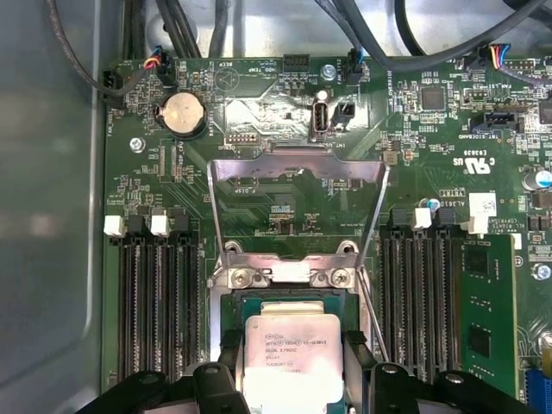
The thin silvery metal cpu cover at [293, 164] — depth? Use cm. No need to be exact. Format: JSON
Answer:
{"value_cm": 17}
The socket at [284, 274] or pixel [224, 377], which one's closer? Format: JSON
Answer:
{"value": "pixel [224, 377]"}
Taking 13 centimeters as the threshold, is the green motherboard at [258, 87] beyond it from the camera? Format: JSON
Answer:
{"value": true}
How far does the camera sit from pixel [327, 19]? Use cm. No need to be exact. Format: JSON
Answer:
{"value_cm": 18}
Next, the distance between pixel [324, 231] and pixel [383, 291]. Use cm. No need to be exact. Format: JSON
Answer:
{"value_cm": 4}
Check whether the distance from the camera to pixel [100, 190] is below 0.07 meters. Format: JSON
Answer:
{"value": false}
